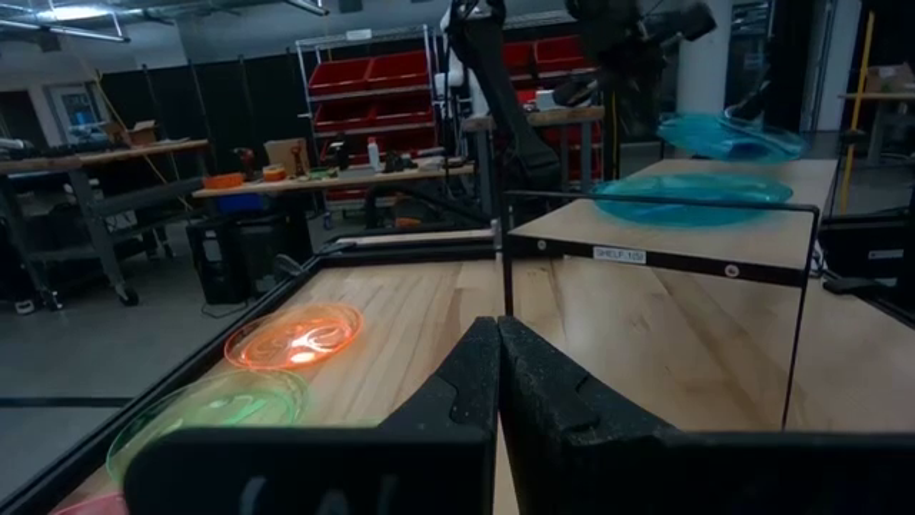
Q: Looking at the gripper, is the blue plate located at (696, 186) off to its left or its right?
A: right
Q: How far forward until the jaws are level with the blue plate located at (696, 186) (mm)? No need to be exact. Number only.
A: 286
